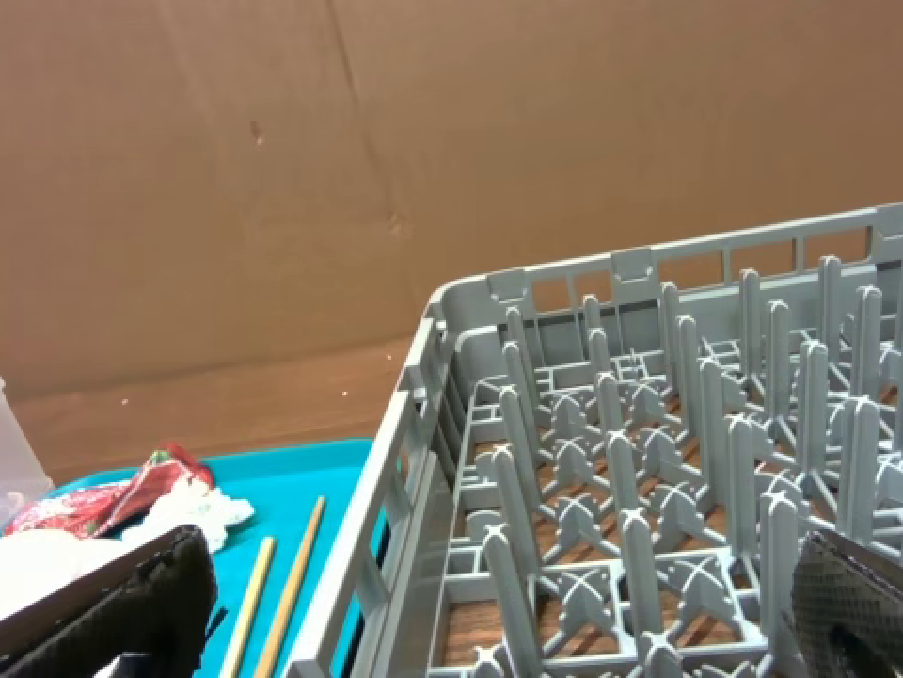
Q1. Along the approach direction, how far must the gripper still advance to reach the grey rack at 563,405, in metres? No need to be exact. Just the number.
A1. 0.29

Q2. lateral delta fingertips to the grey rack at 563,405
Answer in metres. No need to be exact. Just the number. Count right as positive.
A2. 0.04

